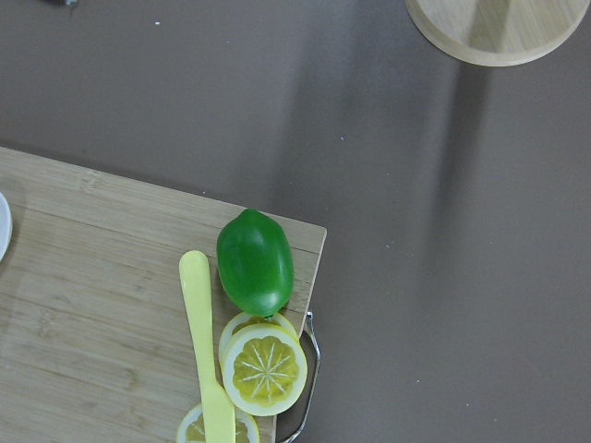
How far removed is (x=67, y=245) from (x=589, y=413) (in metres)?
0.409

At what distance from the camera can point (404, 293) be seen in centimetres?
32.5

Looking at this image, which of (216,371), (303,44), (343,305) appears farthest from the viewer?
(303,44)

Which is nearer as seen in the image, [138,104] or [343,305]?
[343,305]

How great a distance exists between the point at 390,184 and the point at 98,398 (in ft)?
0.889

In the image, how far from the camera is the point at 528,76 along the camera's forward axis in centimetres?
33.7

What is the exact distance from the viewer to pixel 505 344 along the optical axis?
0.318 m

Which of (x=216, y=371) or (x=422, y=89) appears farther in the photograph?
(x=422, y=89)

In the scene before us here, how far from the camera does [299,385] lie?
290mm

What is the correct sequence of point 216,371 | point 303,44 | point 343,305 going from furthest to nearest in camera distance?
point 303,44 → point 343,305 → point 216,371

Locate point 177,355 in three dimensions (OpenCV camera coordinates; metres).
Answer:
(-0.086, 0.099, 0.310)

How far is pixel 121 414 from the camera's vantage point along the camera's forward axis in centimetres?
30.8

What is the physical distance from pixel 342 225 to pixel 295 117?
95mm

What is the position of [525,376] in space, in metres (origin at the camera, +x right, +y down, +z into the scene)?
(0.171, 0.116, 0.315)

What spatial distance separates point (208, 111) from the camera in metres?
0.347

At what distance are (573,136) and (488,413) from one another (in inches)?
8.72

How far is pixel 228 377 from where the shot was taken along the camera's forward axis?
0.293 meters

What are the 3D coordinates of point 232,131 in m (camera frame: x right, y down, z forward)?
(-0.051, -0.072, 0.344)

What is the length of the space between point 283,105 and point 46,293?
23.3 centimetres

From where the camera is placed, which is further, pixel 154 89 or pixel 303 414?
pixel 154 89

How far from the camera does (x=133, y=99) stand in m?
0.351

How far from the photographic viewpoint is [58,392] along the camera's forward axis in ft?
1.027

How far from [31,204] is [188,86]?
15.4cm
